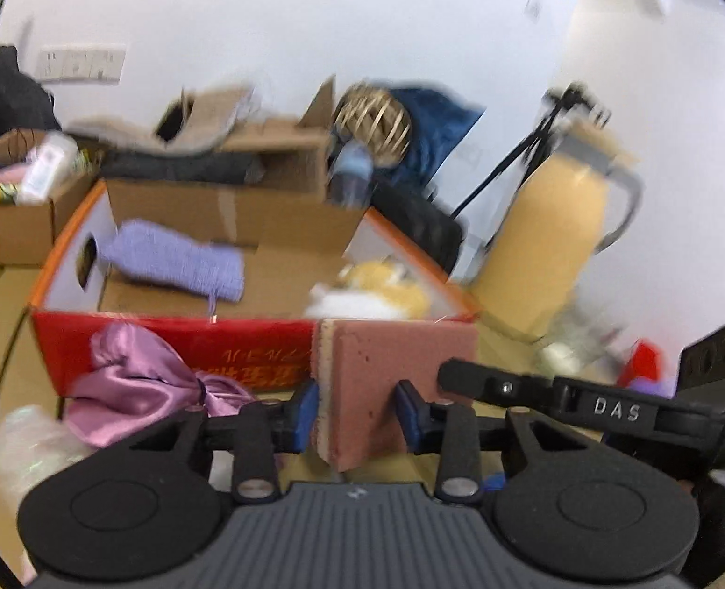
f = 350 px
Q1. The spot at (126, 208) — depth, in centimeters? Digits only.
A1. 30.0

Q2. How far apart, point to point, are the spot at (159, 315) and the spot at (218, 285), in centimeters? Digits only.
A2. 6.1

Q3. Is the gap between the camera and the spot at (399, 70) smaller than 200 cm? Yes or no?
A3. yes

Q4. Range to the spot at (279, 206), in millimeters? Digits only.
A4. 381

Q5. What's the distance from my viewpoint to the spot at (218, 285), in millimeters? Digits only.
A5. 294

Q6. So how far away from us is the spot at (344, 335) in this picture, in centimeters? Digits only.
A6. 13.6

